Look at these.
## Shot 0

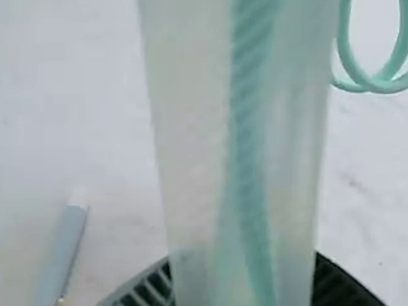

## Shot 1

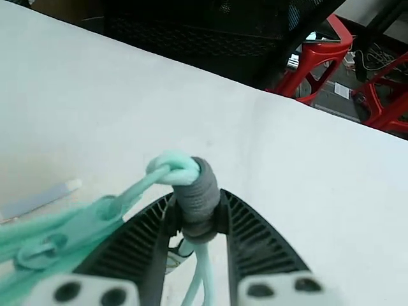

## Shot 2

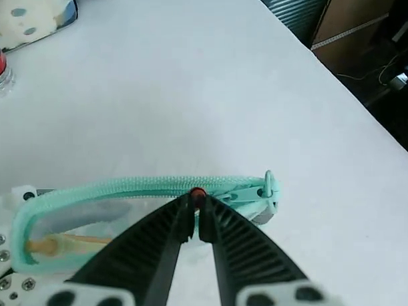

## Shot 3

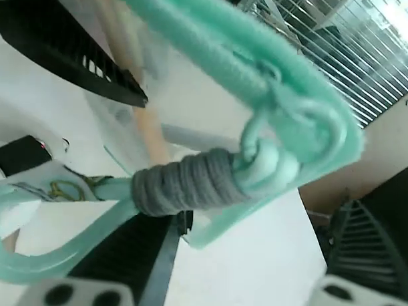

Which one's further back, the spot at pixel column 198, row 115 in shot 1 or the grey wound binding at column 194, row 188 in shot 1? The spot at pixel column 198, row 115 in shot 1
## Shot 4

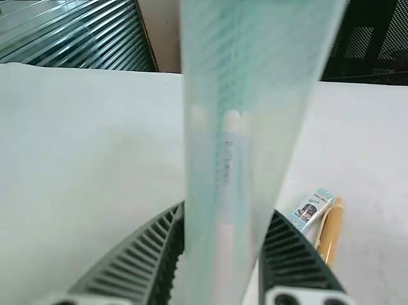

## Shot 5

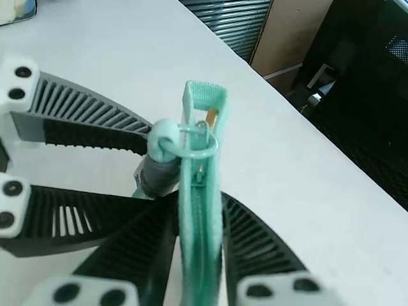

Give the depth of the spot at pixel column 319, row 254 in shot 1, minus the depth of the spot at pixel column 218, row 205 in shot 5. 237 millimetres
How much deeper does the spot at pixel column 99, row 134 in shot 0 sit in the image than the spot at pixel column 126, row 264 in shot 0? Approximately 58 millimetres
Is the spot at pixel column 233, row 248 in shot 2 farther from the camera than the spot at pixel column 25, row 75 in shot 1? No
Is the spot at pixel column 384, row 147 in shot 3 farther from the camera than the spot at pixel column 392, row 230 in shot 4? Yes
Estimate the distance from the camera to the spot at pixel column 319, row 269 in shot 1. Approximately 342 millimetres
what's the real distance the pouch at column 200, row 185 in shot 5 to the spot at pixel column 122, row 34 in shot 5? Approximately 366 millimetres
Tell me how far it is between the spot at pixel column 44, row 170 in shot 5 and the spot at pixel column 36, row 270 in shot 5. Approximately 96 millimetres
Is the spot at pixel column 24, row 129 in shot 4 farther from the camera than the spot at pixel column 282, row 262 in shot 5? Yes
